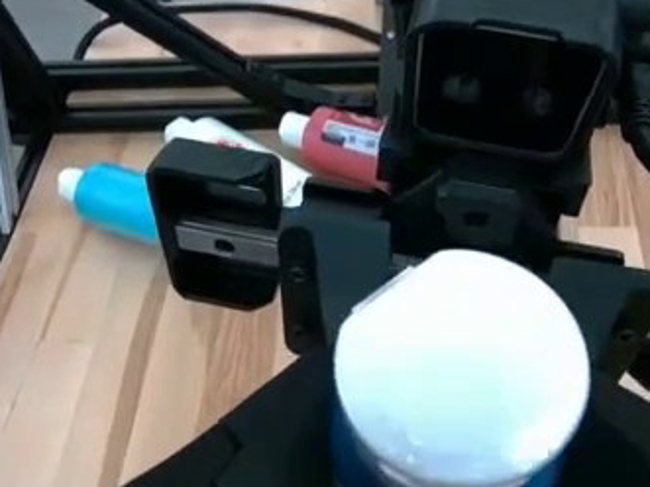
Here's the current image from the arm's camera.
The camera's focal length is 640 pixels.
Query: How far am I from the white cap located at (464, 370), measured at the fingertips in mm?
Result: Roughly 43 mm
